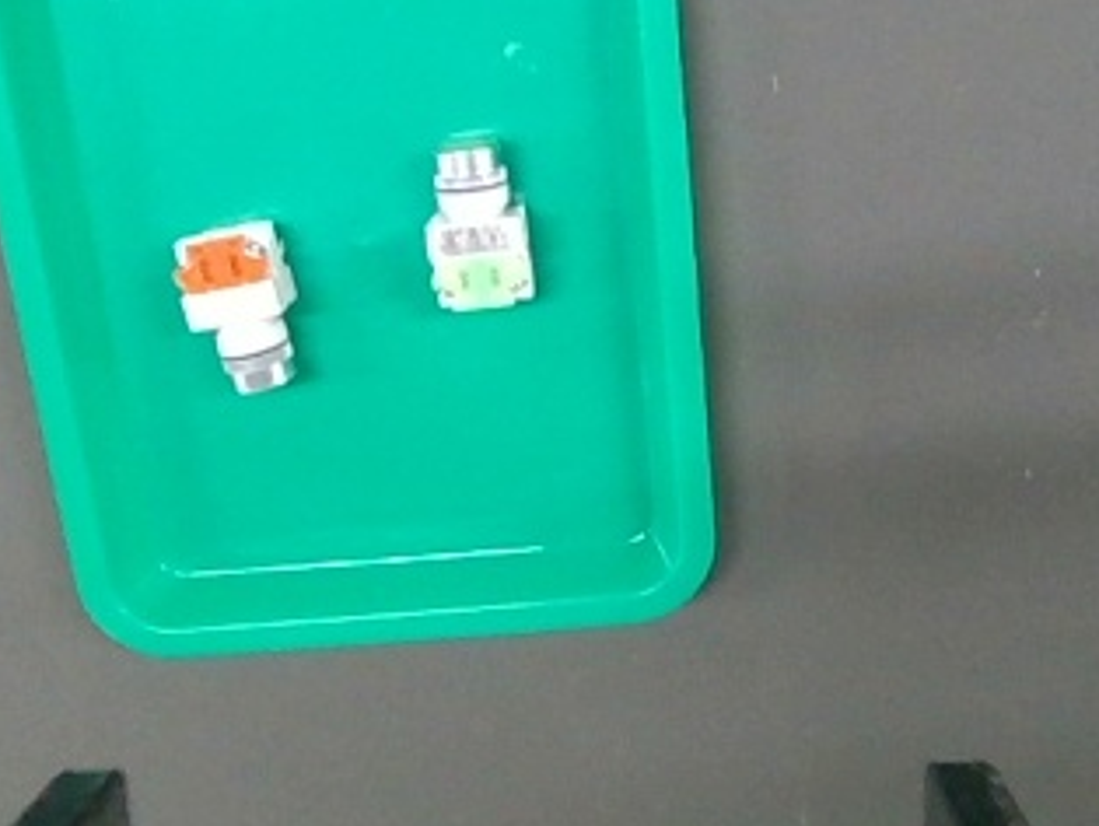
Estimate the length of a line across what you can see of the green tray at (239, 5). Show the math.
Physical size ~ 26.2 cm
Edges: (5, 248), (688, 186)
Size in pixels = sqrt((688 - 5)**2 + (248 - 186)**2) = 686 px
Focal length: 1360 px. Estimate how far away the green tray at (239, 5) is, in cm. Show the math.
Distance from the camera = focal length * physical size / size in pixels = 1360 * 26.2 / 686 = 51.9 cm
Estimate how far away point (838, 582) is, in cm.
58.5
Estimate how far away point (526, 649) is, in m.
0.594
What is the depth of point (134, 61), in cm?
52.5
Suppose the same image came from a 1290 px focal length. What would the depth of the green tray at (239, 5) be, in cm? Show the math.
Distance from the camera = focal length * physical size / size in pixels = 1290 * 26.2 / 686 = 49.3 cm
